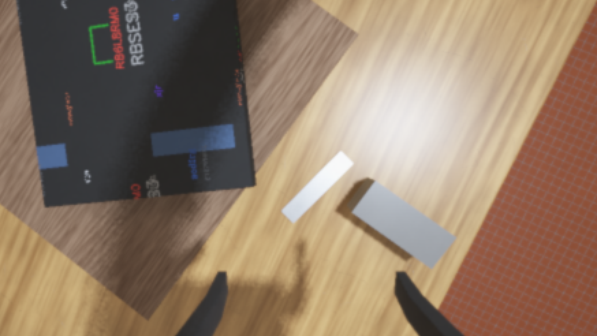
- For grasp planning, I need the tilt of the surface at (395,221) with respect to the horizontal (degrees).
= 0
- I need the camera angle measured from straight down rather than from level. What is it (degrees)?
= 3
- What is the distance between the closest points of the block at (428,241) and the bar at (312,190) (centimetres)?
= 1.7
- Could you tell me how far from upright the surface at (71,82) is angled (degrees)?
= 90
